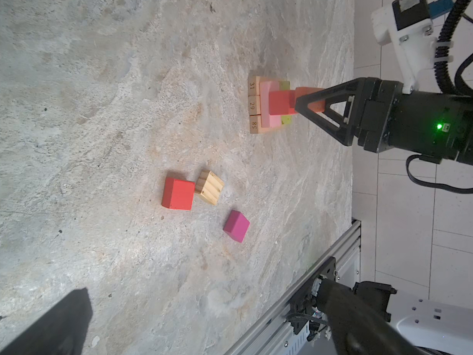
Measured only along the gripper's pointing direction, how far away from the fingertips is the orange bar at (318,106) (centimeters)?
26.9 centimeters
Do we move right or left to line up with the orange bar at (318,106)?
right
